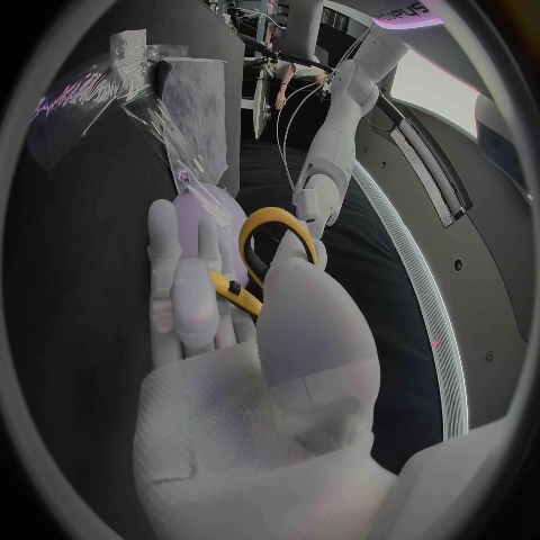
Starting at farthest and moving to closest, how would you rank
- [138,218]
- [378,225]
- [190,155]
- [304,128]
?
[304,128] → [378,225] → [190,155] → [138,218]

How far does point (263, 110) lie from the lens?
4.453 ft

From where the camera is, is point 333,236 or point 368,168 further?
point 368,168

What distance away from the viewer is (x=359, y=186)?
2.089 meters

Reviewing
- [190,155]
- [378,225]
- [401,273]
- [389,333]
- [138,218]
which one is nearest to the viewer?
[138,218]

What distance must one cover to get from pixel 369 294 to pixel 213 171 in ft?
3.952

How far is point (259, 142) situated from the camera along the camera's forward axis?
7.877ft

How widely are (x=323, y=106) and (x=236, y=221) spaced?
125.01 inches

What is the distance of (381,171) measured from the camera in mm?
1588

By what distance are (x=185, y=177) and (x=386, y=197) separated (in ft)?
7.430

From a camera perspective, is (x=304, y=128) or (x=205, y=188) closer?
(x=205, y=188)

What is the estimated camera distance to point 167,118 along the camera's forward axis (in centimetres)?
15.6

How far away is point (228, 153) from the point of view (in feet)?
1.646

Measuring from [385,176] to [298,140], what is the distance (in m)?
1.685

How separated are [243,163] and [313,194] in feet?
6.252

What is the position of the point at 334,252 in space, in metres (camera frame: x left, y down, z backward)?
(-0.567, -0.111, -1.174)

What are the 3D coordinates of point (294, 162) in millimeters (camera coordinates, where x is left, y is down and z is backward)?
(-416, -1275, -2019)

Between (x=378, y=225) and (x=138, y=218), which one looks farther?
(x=378, y=225)

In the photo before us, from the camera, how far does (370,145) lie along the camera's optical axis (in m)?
1.775

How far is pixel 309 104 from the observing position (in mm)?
2046

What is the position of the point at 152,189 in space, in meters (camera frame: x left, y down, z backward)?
(0.166, -0.093, -0.172)

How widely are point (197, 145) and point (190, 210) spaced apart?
7.58 inches

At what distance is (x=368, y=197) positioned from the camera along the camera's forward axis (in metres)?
1.881
